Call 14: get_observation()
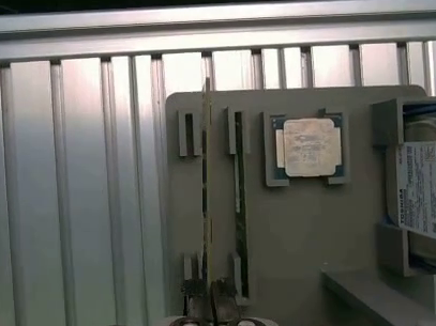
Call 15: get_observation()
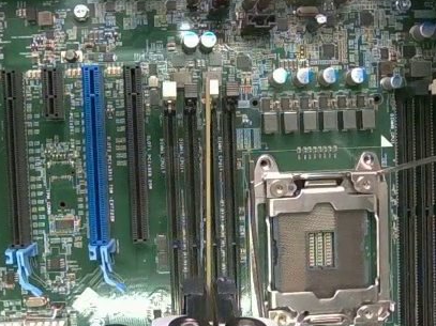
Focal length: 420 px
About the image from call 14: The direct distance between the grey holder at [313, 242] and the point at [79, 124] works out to 20.5 cm.
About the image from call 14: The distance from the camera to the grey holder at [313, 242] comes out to 33.7 cm.
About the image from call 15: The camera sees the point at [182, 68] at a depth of 21.9 cm.
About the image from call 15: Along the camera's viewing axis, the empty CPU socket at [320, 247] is 23.2 cm out.
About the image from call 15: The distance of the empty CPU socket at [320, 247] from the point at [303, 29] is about 11.7 cm.
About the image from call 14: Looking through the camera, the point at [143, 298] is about 33.0 cm away.
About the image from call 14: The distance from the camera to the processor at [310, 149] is 32.2 cm.
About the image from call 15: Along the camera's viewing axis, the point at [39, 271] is 21.6 cm out.
